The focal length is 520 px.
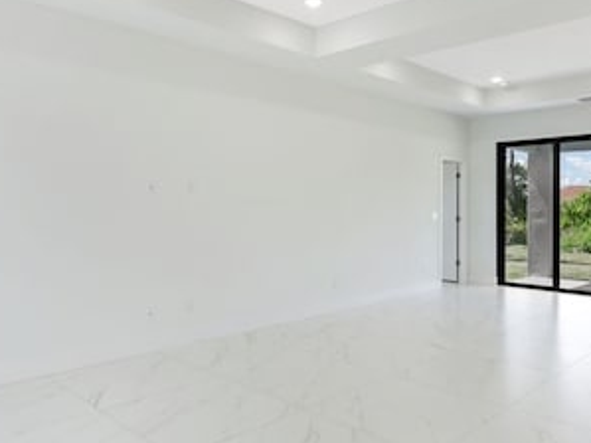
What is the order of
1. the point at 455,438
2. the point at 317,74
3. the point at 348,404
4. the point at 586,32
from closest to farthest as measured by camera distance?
the point at 455,438
the point at 348,404
the point at 586,32
the point at 317,74

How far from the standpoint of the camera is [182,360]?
4.46 meters

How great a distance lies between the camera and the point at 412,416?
325 centimetres

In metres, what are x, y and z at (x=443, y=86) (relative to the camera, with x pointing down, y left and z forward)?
(-1.82, -2.00, 6.86)

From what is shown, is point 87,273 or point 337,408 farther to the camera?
point 87,273

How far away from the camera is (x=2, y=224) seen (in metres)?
3.88

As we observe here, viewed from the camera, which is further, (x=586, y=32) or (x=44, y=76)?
(x=586, y=32)

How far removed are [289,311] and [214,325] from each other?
0.99m

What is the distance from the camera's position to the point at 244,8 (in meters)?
4.55

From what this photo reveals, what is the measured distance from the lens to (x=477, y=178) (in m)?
8.50

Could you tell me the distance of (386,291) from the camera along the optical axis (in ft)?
23.5

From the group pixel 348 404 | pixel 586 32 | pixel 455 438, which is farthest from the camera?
pixel 586 32

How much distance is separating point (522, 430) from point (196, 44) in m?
4.03

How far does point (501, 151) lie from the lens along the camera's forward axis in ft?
27.3

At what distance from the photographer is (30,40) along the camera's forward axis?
3.95 m

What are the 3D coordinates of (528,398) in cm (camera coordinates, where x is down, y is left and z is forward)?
(118, -157, 348)

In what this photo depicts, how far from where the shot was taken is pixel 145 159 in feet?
15.2

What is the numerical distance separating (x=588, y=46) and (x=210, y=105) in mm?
4004

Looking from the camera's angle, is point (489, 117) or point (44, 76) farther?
point (489, 117)

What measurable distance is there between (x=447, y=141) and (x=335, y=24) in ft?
12.5

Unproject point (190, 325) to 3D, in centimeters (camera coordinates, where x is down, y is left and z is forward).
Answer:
(97, 98, 504)

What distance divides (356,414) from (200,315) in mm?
2246

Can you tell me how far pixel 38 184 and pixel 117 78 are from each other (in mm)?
1091
